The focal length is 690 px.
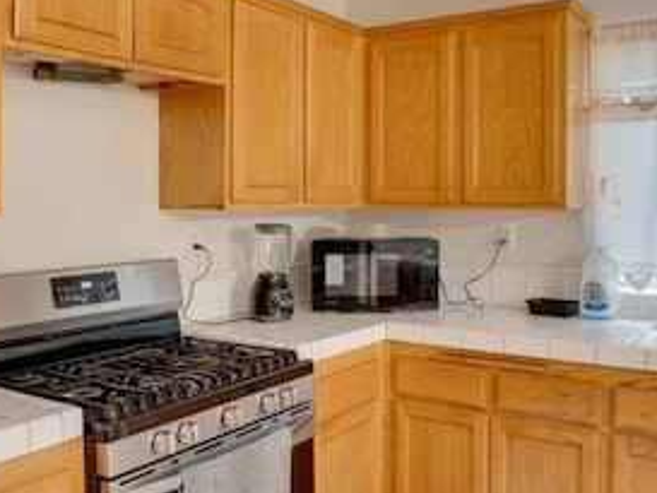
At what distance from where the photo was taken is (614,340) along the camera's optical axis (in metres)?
2.27

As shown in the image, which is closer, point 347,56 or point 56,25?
point 56,25

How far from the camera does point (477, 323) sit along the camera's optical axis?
2.64m

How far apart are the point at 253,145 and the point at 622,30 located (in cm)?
159

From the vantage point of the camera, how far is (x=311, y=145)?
2.83 meters

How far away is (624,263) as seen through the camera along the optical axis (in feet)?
9.03

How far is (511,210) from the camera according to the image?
3017mm

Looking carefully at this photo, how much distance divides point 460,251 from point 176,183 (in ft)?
4.40

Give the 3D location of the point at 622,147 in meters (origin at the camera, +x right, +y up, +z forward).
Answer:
(1.24, 0.42, 2.76)

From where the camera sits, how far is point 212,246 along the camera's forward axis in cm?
284

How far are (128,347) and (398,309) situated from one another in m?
1.12

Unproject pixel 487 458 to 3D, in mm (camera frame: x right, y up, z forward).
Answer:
(590, -768, 2498)

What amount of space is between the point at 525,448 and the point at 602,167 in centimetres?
122

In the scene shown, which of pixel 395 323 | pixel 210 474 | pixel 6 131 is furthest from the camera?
pixel 395 323

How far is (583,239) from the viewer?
2.86 meters

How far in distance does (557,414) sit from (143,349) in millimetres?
1398

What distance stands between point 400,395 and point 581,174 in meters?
1.17

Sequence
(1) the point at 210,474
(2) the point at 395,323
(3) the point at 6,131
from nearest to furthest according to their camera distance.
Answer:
1. (1) the point at 210,474
2. (3) the point at 6,131
3. (2) the point at 395,323

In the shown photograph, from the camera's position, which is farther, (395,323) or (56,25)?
(395,323)

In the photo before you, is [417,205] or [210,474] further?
[417,205]

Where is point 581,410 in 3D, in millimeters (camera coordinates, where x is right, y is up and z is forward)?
(863, -551, 2280)

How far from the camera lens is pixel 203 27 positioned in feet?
7.60

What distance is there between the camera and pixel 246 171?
2.55 m
